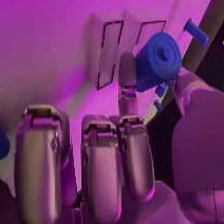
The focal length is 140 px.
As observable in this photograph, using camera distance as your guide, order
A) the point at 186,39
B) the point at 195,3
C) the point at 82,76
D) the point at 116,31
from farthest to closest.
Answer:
the point at 186,39 > the point at 195,3 > the point at 82,76 > the point at 116,31

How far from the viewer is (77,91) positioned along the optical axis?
134 mm

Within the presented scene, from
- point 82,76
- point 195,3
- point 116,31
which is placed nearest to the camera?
point 116,31

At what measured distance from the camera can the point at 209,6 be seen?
9.16 inches

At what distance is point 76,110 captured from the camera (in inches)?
5.92

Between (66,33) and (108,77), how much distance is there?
5.3cm

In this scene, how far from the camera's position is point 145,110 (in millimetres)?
329

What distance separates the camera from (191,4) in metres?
0.169

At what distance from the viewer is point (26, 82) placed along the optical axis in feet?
0.301

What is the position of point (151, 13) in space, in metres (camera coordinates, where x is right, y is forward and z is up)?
(0.037, 0.129, 0.082)

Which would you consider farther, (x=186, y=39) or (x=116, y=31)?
(x=186, y=39)

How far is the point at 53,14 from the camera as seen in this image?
76mm

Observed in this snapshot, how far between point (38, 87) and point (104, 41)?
55mm

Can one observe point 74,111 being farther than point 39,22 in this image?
Yes

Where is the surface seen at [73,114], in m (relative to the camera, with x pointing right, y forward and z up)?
(-0.041, 0.151, -0.002)

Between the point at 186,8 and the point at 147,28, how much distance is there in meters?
0.115

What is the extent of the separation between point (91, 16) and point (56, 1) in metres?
0.028

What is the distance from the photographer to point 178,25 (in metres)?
0.181

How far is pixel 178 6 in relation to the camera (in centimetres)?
15.0

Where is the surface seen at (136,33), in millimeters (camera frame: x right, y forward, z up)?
(19, 110, 52)

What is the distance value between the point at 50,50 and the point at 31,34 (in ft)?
0.056
